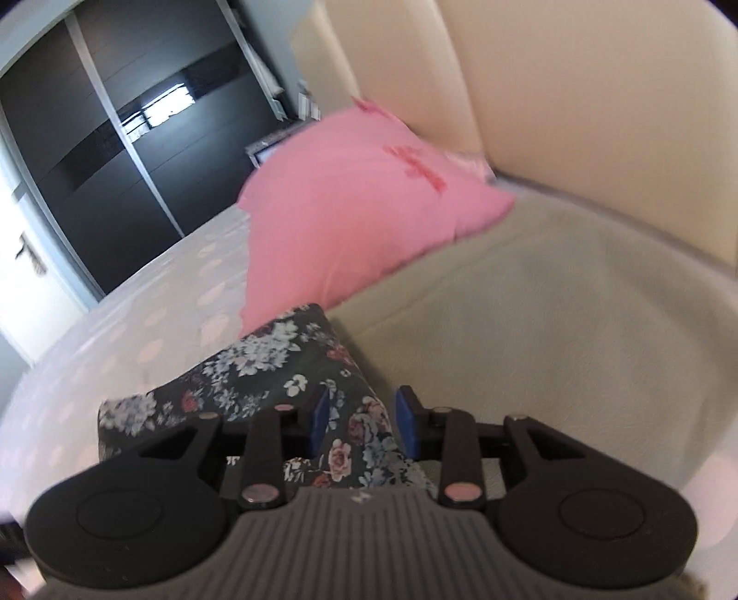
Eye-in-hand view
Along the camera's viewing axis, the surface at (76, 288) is 1389mm out.
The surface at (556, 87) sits 324mm from the camera.
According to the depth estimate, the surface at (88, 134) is 1273mm from the camera.
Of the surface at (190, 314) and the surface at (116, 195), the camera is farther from the surface at (116, 195).
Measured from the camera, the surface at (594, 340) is 196mm away.
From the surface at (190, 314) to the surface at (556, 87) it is 723mm.
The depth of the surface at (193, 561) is 37mm.
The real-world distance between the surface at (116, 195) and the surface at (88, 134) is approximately 443mm.
